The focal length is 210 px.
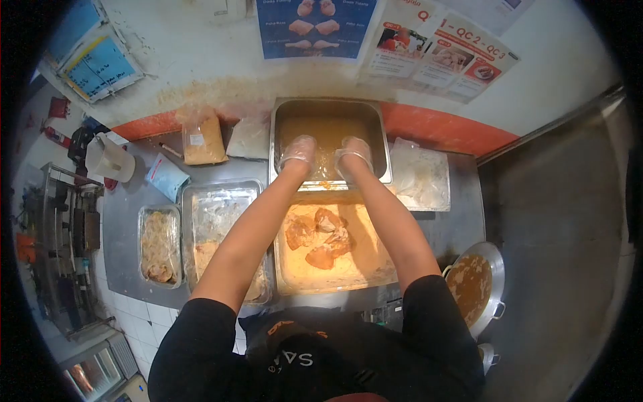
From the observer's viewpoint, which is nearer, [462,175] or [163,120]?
[163,120]

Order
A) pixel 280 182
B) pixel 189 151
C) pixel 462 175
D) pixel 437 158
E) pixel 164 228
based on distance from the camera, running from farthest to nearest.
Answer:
1. pixel 462 175
2. pixel 437 158
3. pixel 189 151
4. pixel 164 228
5. pixel 280 182

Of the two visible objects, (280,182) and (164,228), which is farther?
(164,228)

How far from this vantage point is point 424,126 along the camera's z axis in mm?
748

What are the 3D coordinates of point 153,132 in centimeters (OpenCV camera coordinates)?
(-67.9, -24.6, 56.4)

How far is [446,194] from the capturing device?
2.683ft

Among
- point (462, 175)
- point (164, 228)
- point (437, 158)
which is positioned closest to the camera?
point (164, 228)

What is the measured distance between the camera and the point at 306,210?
606 millimetres

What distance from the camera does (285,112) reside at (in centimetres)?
56.8

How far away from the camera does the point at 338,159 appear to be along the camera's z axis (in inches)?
20.20

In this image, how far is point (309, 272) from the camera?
57.7cm

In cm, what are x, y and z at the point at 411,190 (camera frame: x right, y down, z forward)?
(38.3, -2.3, 87.9)

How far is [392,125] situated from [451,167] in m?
0.497

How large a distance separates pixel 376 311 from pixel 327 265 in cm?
42.4

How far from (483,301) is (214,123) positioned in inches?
53.64

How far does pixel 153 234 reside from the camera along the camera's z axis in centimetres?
48.8

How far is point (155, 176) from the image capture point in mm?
539

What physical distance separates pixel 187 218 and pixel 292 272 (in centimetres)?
38.3

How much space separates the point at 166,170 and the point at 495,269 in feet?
4.696

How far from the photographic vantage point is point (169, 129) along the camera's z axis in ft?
1.896

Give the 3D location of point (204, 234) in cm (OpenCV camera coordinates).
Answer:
(-39.6, 12.5, 57.8)

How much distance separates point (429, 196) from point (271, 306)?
0.796 metres
